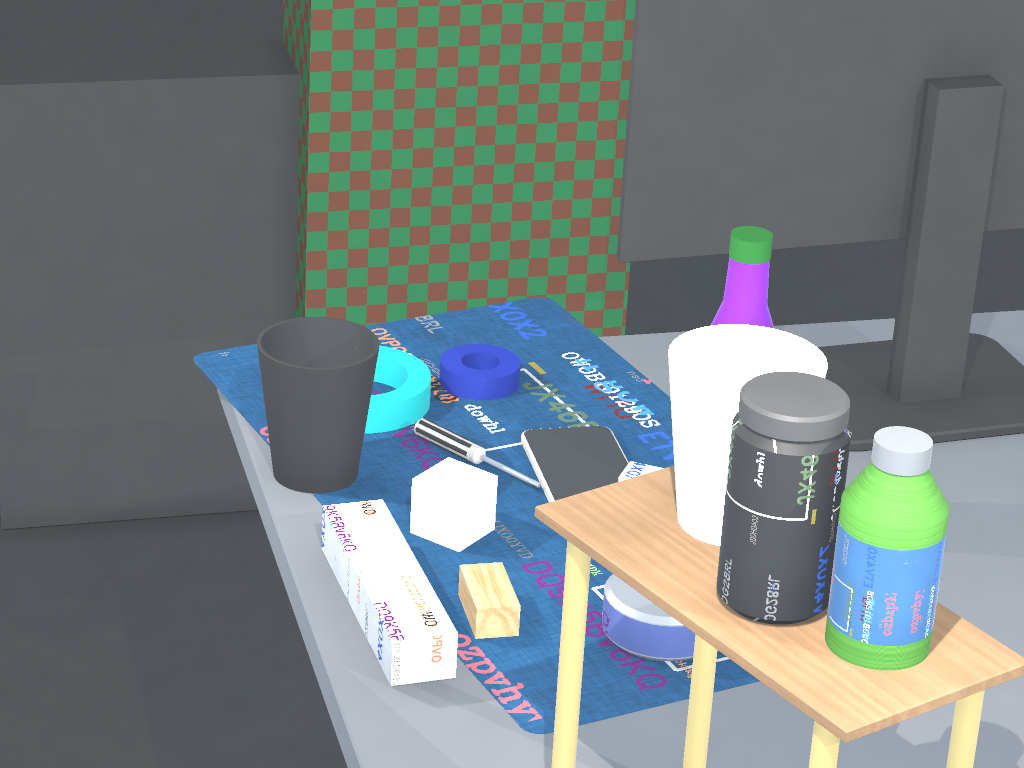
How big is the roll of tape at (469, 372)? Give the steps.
Physical size ≈ 6.4 cm
Edges: (440, 372), (519, 372)
Apparent size = 519 - 440 = 79 px
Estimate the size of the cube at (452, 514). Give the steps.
Physical size ≈ 6.7 cm
Edges: (451, 548), (456, 460)
Apparent size = √((456 - 451)² + (548 - 460)²) = 88 px
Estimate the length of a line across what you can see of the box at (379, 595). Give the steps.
Physical size ≈ 5.5 cm
Edges: (353, 609), (424, 573)
Apparent size = √((424 - 353)² + (609 - 573)²) = 80 px
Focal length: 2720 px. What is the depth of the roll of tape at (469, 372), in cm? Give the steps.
Distance = focal length × physical size / apparent size = 2720 × 6.4 / 79 = 220.4 cm
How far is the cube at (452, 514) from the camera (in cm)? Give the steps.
Distance = focal length × physical size / apparent size = 2720 × 6.7 / 88 = 207.1 cm
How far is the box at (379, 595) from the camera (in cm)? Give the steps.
Distance = focal length × physical size / apparent size = 2720 × 5.5 / 80 = 187.0 cm
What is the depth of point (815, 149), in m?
2.106
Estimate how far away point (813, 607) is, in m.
1.448
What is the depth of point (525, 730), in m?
1.768
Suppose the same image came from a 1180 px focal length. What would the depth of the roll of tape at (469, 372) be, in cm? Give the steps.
Distance = focal length × physical size / apparent size = 1180 × 6.4 / 79 = 95.6 cm
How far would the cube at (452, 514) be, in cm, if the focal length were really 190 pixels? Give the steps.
Distance = focal length × physical size / apparent size = 190 × 6.7 / 88 = 14.5 cm
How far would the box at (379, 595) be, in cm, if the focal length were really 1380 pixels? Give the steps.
Distance = focal length × physical size / apparent size = 1380 × 5.5 / 80 = 94.9 cm
